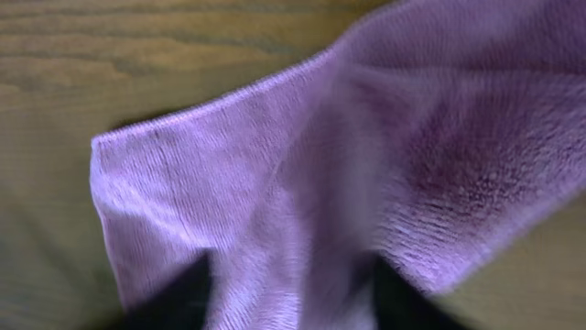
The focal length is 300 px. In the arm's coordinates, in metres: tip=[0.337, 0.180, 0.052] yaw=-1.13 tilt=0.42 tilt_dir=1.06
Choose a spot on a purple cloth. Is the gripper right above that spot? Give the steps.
Purple cloth: at (399, 150)
Where the gripper would land: (320, 222)
Error right in the image ≈ 0.036 m
Error up in the image ≈ 0.037 m
Image right, in the arm's axes = (cos(yaw), sin(yaw)) = (cos(-1.13), sin(-1.13)) = (0.427, -0.904)
Image up, in the arm's axes = (-sin(yaw), cos(yaw)) = (0.904, 0.427)
Move = error right * image right + error up * image up = 0.036 * (0.427, -0.904) + 0.037 * (0.904, 0.427) = (0.049, -0.017) m
Goal = tip + move = (0.337, 0.180) + (0.049, -0.017) = (0.386, 0.163) m
Distance to move = sqrt(0.049^2 + (-0.017)^2) = 0.052 m
Lined up (within 0.02 m)? 0.052 >= 0.02, so no
